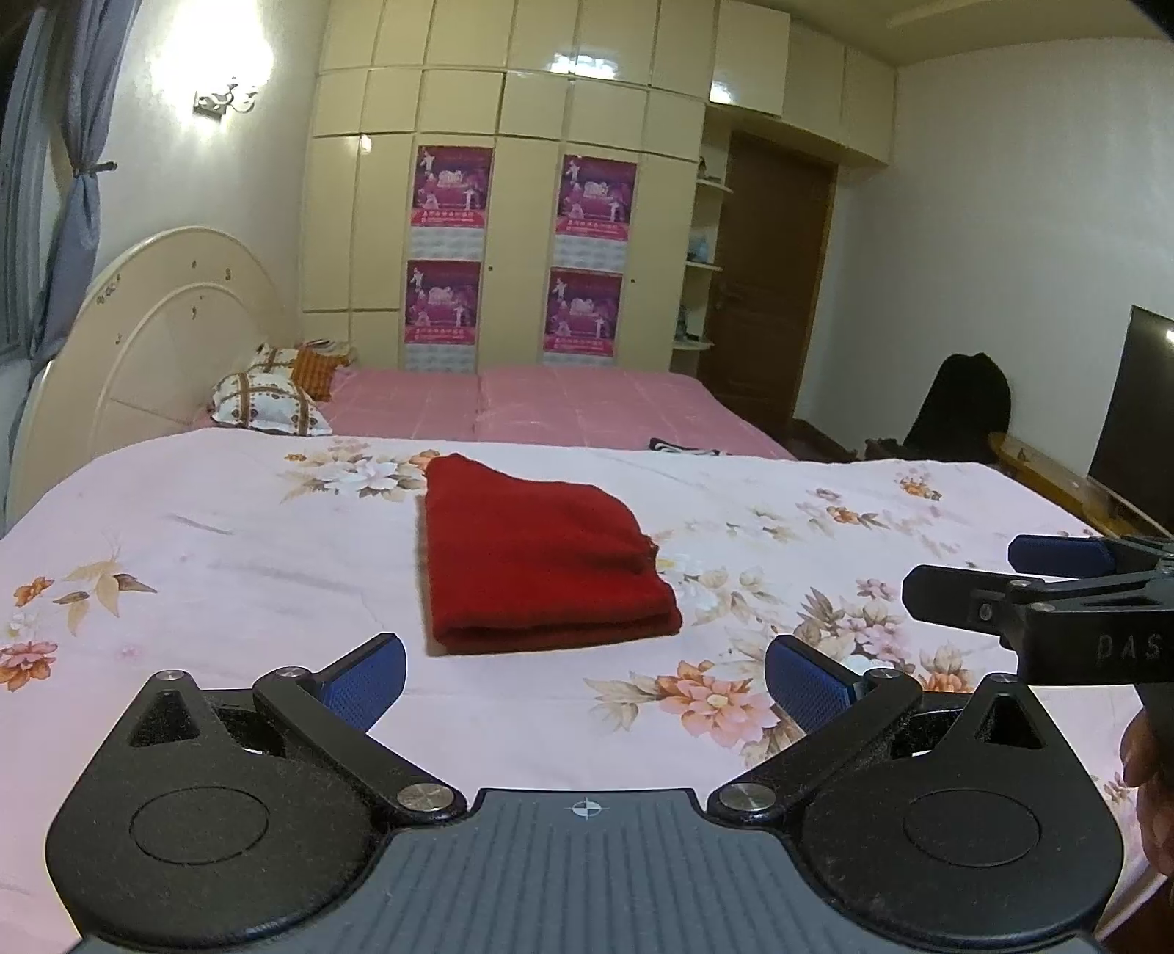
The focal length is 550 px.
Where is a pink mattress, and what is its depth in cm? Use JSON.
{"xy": [527, 405], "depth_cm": 181.8}
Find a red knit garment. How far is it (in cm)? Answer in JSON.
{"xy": [532, 564], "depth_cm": 47.3}
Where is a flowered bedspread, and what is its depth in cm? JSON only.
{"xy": [226, 558], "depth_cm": 48.3}
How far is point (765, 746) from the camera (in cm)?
35.4
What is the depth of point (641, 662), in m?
0.42
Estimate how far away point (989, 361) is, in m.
2.13
